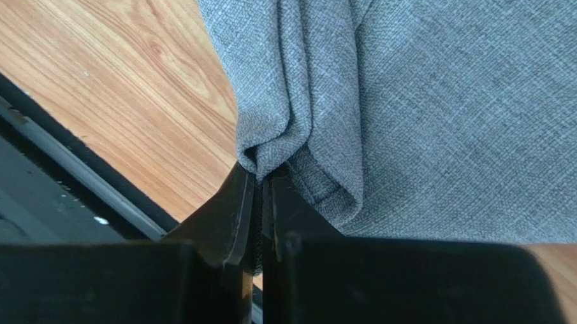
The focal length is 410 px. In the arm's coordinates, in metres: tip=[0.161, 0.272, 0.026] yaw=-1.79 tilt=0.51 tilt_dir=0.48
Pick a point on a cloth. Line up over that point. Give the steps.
Cloth: pixel (437, 23)
Spot straight below the gripper: (271, 143)
Offset right in the image ≈ 0.051 m
Offset up in the image ≈ 0.055 m
Image right, in the arm's axes = (cos(yaw), sin(yaw)) = (cos(-1.79), sin(-1.79)) = (-0.217, -0.976)
Image up, in the arm's axes = (-sin(yaw), cos(yaw)) = (0.976, -0.217)
Move = offset right × image right + offset up × image up = 0.051 × (-0.217, -0.976) + 0.055 × (0.976, -0.217) = (0.043, -0.062) m
Target = tip + move = (0.161, 0.272) + (0.043, -0.062) = (0.204, 0.210) m
Length of the move = √(0.043² + (-0.062)²) = 0.075 m
Lined up before moving (within 0.02 m)? 0.075 ≥ 0.02, so no
